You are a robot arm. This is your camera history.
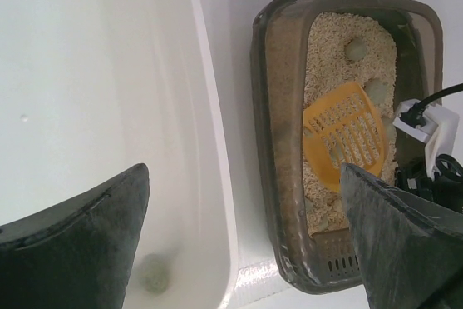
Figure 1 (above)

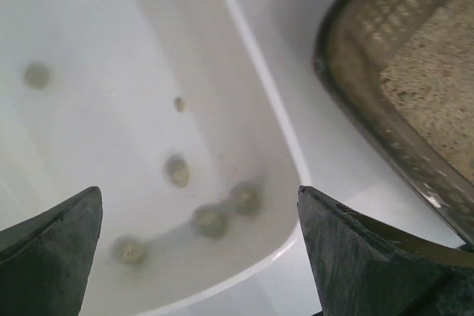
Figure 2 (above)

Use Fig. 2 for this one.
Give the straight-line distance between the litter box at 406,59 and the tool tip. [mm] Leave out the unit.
307
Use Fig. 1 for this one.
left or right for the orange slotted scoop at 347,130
right
